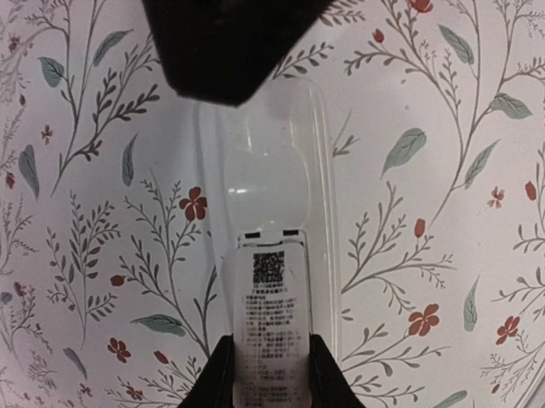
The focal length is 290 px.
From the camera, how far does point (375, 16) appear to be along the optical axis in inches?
4.22

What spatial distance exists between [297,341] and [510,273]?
0.402 ft

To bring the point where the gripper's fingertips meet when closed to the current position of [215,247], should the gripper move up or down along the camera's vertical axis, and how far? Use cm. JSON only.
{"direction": "up", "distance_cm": 3.1}

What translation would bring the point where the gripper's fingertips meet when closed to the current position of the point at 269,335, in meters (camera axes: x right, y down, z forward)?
(-0.001, -0.011, -0.010)

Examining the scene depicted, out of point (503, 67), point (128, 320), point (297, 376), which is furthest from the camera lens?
point (128, 320)

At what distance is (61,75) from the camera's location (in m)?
0.12

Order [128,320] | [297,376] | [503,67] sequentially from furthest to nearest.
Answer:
[128,320], [503,67], [297,376]

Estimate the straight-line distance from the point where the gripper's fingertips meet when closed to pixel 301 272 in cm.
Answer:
3.1

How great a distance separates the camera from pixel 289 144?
0.362ft

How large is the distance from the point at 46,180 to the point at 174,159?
3.41 inches

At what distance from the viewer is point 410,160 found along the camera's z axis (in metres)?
0.11

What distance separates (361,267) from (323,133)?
6.0cm

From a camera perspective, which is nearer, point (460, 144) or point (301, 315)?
point (301, 315)

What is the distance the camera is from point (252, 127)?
0.11 metres

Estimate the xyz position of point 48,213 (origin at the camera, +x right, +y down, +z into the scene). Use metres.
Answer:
(-0.128, 0.008, 0.135)

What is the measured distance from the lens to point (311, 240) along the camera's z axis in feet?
0.40

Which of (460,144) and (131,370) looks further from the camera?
(131,370)

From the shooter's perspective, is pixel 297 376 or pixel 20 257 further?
pixel 20 257

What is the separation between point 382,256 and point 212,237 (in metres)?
0.07

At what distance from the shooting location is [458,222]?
0.11m

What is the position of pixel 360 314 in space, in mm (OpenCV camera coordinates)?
(42, 53, 123)

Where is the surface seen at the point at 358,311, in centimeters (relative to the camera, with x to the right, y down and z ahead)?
(4.1, 5.2, 12.3)

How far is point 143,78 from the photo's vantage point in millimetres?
121

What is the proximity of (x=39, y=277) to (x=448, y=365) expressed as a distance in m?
0.25

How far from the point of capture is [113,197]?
129mm

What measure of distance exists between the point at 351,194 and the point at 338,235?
18 millimetres

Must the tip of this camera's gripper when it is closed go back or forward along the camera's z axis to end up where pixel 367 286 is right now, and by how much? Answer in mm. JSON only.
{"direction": "forward", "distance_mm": 29}
